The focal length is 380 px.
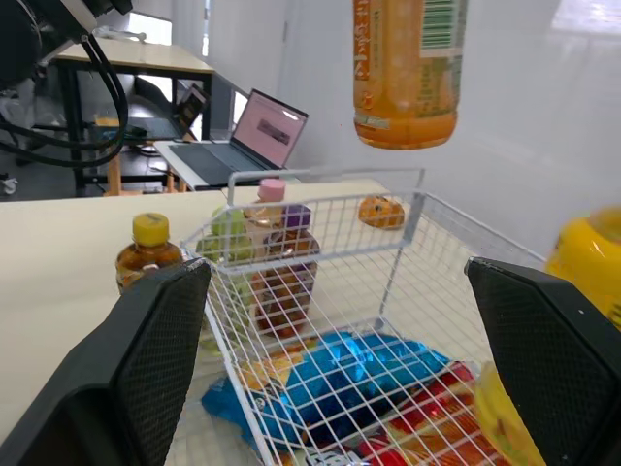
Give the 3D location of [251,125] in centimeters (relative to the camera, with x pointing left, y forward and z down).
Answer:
(20.2, 127.9, -36.9)

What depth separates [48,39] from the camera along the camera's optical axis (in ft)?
0.783

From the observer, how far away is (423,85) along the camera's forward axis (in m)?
0.183

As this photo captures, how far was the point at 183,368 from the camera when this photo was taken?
0.270 feet

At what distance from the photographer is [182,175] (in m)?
1.083

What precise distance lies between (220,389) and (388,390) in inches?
5.58

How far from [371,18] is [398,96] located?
1.52 inches

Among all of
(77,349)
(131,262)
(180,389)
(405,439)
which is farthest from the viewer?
(131,262)

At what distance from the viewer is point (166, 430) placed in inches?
2.87

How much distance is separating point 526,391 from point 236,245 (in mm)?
236

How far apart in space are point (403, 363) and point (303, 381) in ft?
0.263

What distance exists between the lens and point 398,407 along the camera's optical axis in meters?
0.275

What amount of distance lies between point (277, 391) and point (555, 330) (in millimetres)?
225

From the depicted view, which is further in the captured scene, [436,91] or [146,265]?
[146,265]

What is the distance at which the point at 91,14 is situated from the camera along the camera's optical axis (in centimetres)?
24.6

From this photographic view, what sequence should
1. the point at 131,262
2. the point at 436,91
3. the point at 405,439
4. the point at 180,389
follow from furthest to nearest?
the point at 131,262 > the point at 405,439 > the point at 436,91 > the point at 180,389

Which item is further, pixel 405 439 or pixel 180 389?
pixel 405 439

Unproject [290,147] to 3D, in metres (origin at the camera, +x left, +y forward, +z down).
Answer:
(0.065, 1.175, -0.272)

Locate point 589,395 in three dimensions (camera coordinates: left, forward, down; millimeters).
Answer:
(-45, 61, 26)

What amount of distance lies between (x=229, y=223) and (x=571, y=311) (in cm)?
23.9

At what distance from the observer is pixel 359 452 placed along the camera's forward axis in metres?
0.249

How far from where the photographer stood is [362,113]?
0.203 metres

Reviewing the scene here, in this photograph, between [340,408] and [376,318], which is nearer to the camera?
[340,408]
